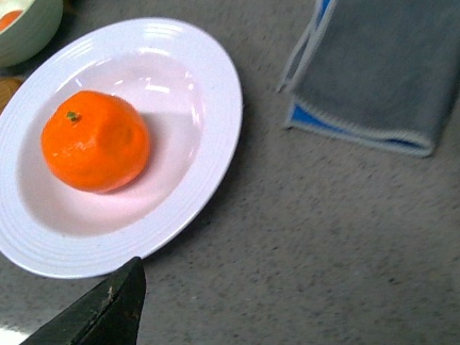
hmm, the plate near (58, 231)... left of my hand or right? Reply in plain English.
Left for the plate near (58, 231).
What is the lateral distance, with direction, from the gripper tips to the orange near (96, 136)? Reply in plain English.
Roughly 133 mm to the left for the orange near (96, 136).
If the gripper moves 73 mm in the direction it points, is it still short of the plate near (58, 231), or not?
yes
